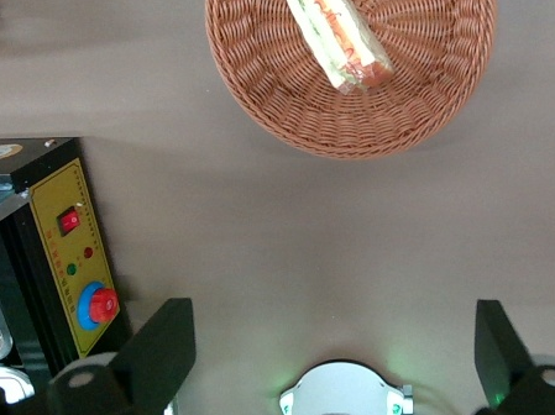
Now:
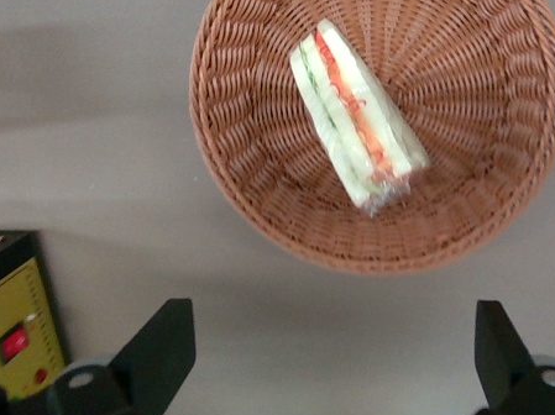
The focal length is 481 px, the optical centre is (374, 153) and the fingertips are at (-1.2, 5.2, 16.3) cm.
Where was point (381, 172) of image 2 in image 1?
[352, 63]
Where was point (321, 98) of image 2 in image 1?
[308, 14]
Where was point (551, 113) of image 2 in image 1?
[483, 25]
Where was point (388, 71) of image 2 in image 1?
out of view
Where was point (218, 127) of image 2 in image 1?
[227, 42]
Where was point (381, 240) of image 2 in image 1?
[357, 133]
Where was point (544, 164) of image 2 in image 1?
[480, 67]
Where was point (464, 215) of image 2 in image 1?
[421, 111]
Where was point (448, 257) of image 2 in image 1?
[408, 143]
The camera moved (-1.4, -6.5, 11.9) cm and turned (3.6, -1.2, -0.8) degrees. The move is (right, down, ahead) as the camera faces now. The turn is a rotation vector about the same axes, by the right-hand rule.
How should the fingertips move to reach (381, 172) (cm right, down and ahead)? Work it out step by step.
Same point in image 1: (352, 63)
Lens distortion: small
Corrected for the turn = (352, 63) rotated by (-3.6, 1.2, 0.8) degrees = (363, 94)
Shift in y = 94 − 172 = -78 px
Pixels from centre = 94 − 153 = -59 px
Depth = (focal length × move down − pixels from centre × move ahead) ÷ shift = (481 × (-6.5) − (-59) × 11.9) ÷ (-78) = (-3126.5 − (-702.1)) ÷ (-78) = -2424.4 ÷ (-78) = 31.1 cm
Right of the camera = (x − centre x) × depth ÷ focal length = (381 − 374) × 31.1 ÷ 481 = 0.5 cm
Down from the camera = (y − centre y) × depth ÷ focal length = (172 − 153) × 31.1 ÷ 481 = 1.2 cm
From the fingertips = (right, down, depth) − fingertips = (0.5, 1.2, 31.1) − (-1.2, 5.2, 16.3) = (1.7, -4.0, 14.8) cm
Would closing now pinch that exact spot? no
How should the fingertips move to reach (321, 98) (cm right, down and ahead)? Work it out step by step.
Same point in image 1: (308, 14)
Lens distortion: small
Corrected for the turn = (308, 14) rotated by (-3.6, 1.2, 0.8) degrees = (321, 46)
Shift in y = 46 − 98 = -52 px
Pixels from centre = 46 − 153 = -107 px
Depth = (focal length × move down − pixels from centre × move ahead) ÷ shift = (481 × (-6.5) − (-107) × 11.9) ÷ (-52) = (-3126.5 − (-1273.3)) ÷ (-52) = -1853.2 ÷ (-52) = 35.6 cm
Right of the camera = (x − centre x) × depth ÷ focal length = (321 − 374) × 35.6 ÷ 481 = -3.9 cm
Down from the camera = (y − centre y) × depth ÷ focal length = (98 − 153) × 35.6 ÷ 481 = -4.1 cm
From the fingertips = (right, down, depth) − fingertips = (-3.9, -4.1, 35.6) − (-1.2, 5.2, 16.3) = (-2.7, -9.3, 19.3) cm
Would closing now pinch that exact spot? no
